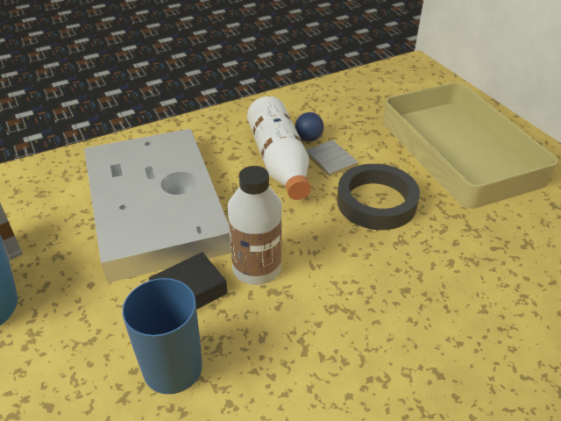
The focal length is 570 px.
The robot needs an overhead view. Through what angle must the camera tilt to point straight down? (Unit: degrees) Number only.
47
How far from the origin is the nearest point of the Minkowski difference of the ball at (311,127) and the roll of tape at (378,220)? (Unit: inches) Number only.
3.6
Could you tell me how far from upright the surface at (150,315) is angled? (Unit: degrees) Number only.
1
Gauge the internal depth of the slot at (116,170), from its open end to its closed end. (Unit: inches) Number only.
0.6
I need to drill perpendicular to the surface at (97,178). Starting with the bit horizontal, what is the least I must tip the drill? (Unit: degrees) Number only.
90
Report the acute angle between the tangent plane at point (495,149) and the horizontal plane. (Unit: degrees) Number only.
0
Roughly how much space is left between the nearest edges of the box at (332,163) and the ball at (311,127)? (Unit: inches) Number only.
0.4
